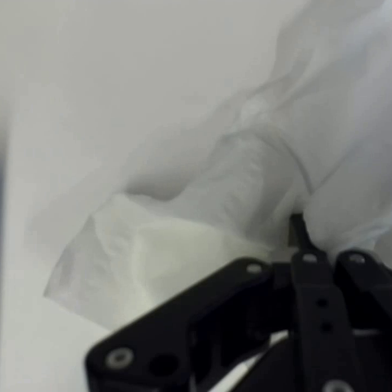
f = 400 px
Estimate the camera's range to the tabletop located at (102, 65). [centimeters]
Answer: 16.3 cm
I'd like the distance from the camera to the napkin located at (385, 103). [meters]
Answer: 0.145 m
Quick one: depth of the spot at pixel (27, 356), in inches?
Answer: 8.0 in
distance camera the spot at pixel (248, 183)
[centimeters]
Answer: 15.5 cm
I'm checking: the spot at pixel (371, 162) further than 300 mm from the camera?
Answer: No
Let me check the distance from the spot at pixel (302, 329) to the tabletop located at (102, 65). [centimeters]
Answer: 12.7 cm
